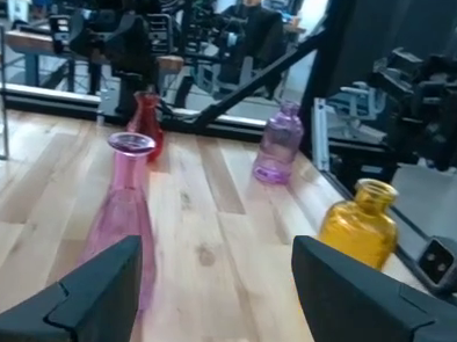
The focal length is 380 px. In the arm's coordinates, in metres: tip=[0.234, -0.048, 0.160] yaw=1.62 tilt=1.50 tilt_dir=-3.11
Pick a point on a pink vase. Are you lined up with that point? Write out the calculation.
Pink vase: at (123, 217)
Going straight down, the gripper lands: below the image
Error right in the image ≈ -0.047 m
Error up in the image ≈ 0.157 m
Image right, in the arm's axes = (cos(yaw), sin(yaw)) = (cos(1.62), sin(1.62)) = (-0.049, 0.999)
Image up, in the arm's axes = (-sin(yaw), cos(yaw)) = (-0.999, -0.049)
Move = error right · image right + error up · image up = -0.047 · (-0.049, 0.999) + 0.157 · (-0.999, -0.049) = (-0.155, -0.055) m
Goal = tip + move = (0.234, -0.048) + (-0.155, -0.055) = (0.079, -0.103) m
Distance to move = √((-0.155)² + (-0.055)²) = 0.164 m
Lined up (within 0.02 m)? 0.164 ≥ 0.02, so no
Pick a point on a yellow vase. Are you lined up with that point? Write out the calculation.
Yellow vase: at (357, 228)
Going straight down, the gripper lands: below the image
Error right in the image ≈ 0.147 m
Error up in the image ≈ 0.184 m
Image right, in the arm's axes = (cos(yaw), sin(yaw)) = (cos(1.62), sin(1.62)) = (-0.049, 0.999)
Image up, in the arm's axes = (-sin(yaw), cos(yaw)) = (-0.999, -0.049)
Move = error right · image right + error up · image up = 0.147 · (-0.049, 0.999) + 0.184 · (-0.999, -0.049) = (-0.191, 0.138) m
Goal = tip + move = (0.234, -0.048) + (-0.191, 0.138) = (0.043, 0.090) m
Distance to move = √((-0.191)² + 0.138²) = 0.236 m
Lined up (within 0.02 m)? 0.236 ≥ 0.02, so no
